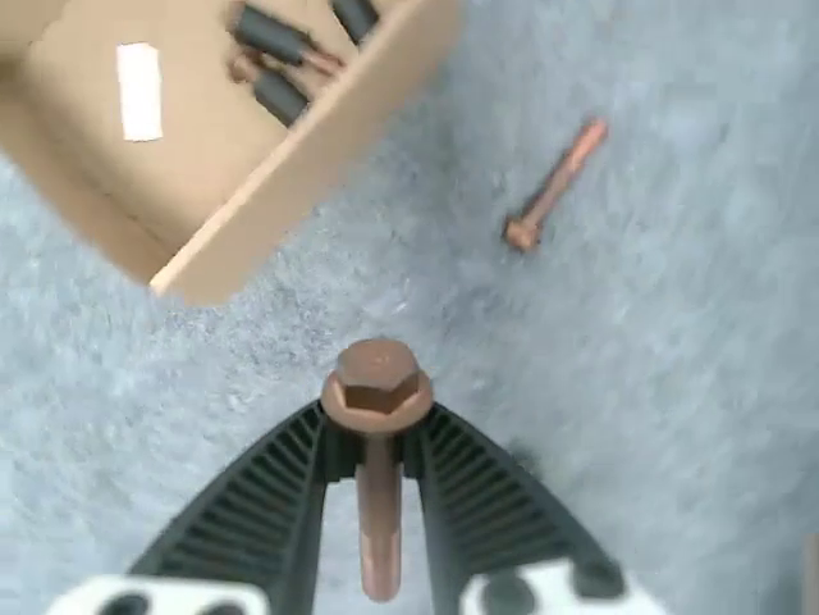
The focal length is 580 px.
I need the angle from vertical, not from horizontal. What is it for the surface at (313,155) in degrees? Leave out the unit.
0
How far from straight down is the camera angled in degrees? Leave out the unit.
5
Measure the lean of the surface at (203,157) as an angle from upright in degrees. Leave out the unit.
90
